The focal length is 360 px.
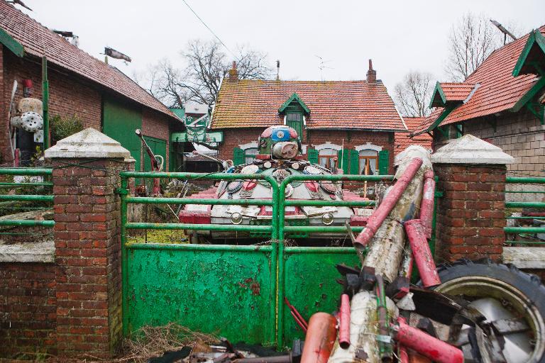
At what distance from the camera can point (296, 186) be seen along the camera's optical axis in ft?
18.9

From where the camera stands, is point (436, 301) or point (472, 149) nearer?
point (436, 301)

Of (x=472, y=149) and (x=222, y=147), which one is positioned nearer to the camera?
(x=472, y=149)

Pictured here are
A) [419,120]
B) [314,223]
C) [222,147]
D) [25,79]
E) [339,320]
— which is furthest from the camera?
[419,120]

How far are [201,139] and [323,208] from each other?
49.9 ft

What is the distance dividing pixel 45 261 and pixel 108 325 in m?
0.79

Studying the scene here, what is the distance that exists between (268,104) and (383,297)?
17.6m

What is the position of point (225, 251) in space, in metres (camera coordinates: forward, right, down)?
(3.26, -0.43, 0.63)

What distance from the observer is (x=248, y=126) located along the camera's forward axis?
17781 mm

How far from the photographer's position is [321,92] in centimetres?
2005

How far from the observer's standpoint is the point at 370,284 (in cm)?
239

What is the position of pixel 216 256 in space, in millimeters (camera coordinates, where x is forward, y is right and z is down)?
(3275, -513, 680)

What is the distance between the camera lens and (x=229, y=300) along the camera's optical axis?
334cm

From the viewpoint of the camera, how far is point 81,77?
38.0ft

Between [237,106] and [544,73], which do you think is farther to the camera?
[237,106]

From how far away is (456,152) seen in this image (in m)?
3.01

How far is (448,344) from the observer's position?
7.39 feet

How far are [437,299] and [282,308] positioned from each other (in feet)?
4.35

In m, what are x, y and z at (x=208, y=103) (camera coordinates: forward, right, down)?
(36.44, -6.42, -7.92)

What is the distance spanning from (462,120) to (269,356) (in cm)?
1066

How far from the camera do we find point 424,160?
3043 mm

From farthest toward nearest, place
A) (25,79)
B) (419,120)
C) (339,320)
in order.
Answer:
1. (419,120)
2. (25,79)
3. (339,320)

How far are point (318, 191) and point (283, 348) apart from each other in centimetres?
308
